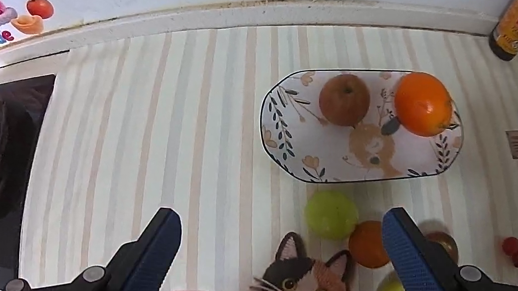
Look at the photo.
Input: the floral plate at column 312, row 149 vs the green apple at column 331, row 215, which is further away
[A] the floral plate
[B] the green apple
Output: A
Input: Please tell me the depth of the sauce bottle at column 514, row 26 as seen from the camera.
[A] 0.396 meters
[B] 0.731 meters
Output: A
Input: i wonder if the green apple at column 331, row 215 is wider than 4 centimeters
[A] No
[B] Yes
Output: B
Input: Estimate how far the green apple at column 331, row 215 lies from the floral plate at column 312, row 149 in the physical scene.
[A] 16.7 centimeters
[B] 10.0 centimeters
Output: B
